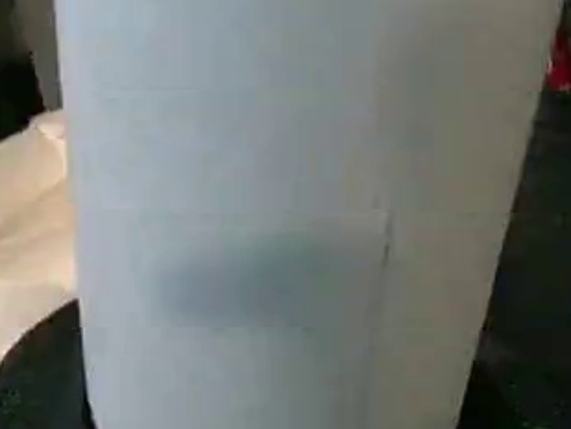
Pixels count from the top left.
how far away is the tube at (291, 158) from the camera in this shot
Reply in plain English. The camera sees the tube at (291, 158) at a depth of 5.2 cm.
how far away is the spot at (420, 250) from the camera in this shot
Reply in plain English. The camera sees the spot at (420, 250) at a depth of 5.8 cm.
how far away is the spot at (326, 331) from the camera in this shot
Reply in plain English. The camera sees the spot at (326, 331) at a depth of 5.8 cm.
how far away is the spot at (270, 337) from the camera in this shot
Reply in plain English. The camera sees the spot at (270, 337) at a depth of 5.7 cm.
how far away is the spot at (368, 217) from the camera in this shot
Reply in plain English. The camera sees the spot at (368, 217) at a depth of 5.5 cm.
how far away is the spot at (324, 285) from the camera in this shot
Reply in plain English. The camera sees the spot at (324, 285) at a depth of 5.6 cm.
